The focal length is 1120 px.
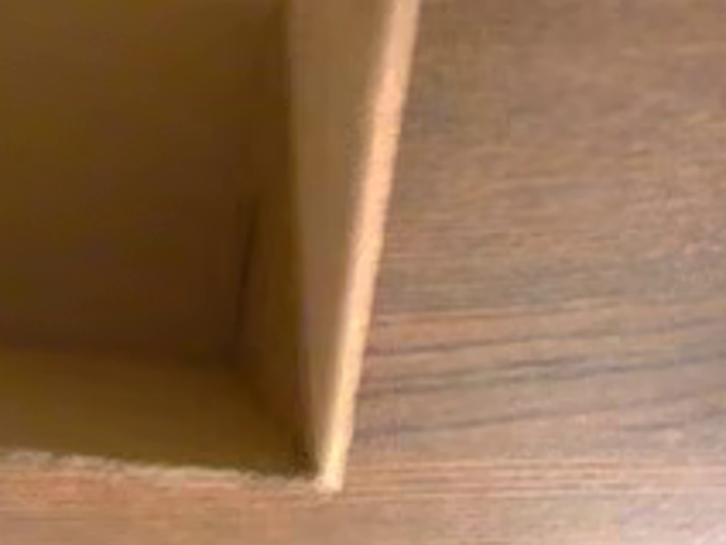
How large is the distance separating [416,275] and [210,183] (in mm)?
57

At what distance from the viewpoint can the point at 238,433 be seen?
0.703 ft

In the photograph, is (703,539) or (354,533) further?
(703,539)

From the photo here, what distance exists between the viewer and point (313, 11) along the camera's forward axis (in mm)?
247

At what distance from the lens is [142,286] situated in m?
0.27

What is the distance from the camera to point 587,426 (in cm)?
30.2

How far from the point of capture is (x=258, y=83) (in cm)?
27.1

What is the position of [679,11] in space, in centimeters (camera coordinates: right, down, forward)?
(7.7, -6.4, 29.3)

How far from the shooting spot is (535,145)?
289mm

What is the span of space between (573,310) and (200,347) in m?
0.10

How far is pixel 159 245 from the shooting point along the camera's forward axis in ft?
0.89

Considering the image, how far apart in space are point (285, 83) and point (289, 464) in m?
0.11

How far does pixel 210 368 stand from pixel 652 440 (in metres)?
0.12

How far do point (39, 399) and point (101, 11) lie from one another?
9.6 cm

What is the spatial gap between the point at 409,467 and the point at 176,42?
0.403 ft

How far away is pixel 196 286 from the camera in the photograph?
27.4 centimetres

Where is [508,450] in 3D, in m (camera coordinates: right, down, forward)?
(0.036, 0.047, 0.298)

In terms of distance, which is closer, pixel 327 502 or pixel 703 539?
pixel 327 502

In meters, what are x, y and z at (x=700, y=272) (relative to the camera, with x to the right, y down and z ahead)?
(0.085, 0.000, 0.303)

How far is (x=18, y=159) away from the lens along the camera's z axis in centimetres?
26.0
